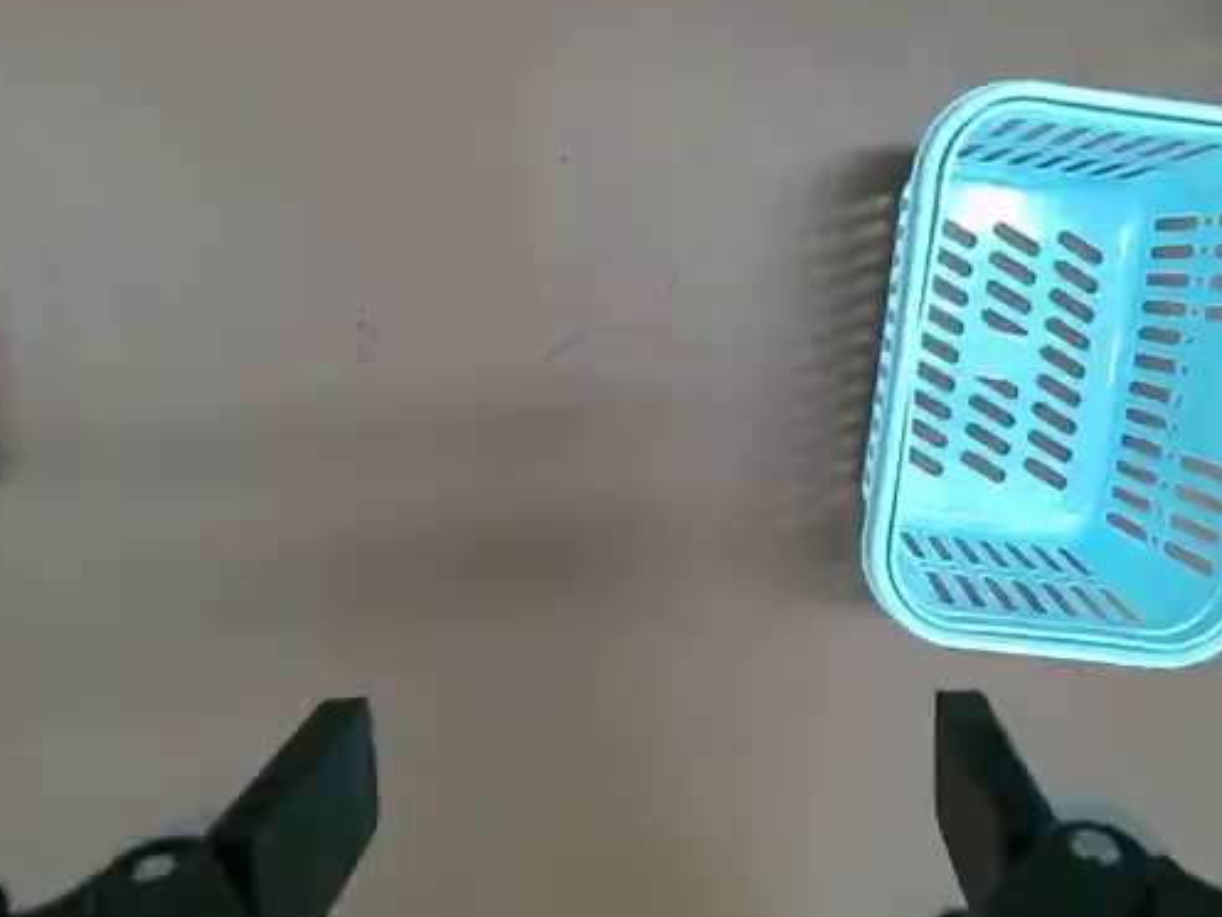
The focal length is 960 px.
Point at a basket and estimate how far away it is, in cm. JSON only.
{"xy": [1085, 398], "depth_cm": 60.4}
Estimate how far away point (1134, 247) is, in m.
0.59
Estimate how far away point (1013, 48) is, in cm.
58.6
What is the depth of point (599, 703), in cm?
61.9
